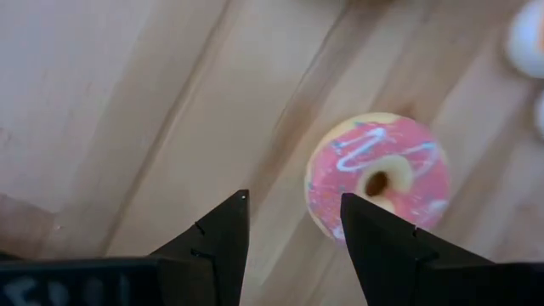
Operator: Does the hand's line of travel pass the pink donut at (380, 173) at a distance of 0.02 meters or less?
a. Yes
b. No
Robot: b
Operator: How far forward along the tool axis does the pink donut at (380, 173) sit relative to the gripper's fingertips?
a. 0.028 meters
b. 0.048 meters
Robot: b
